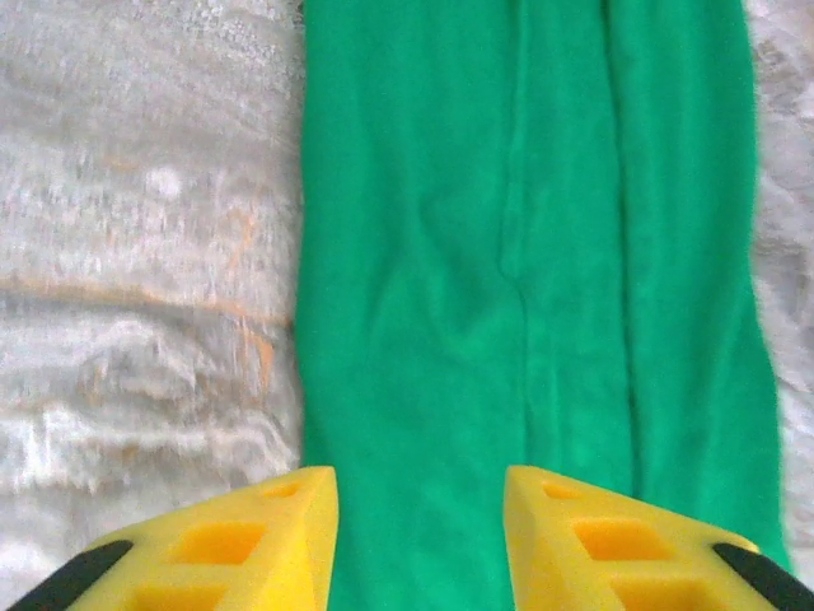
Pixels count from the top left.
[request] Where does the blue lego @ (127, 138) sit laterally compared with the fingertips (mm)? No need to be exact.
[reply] blue lego not found
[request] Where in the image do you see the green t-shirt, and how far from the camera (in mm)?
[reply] (536, 255), 216 millimeters
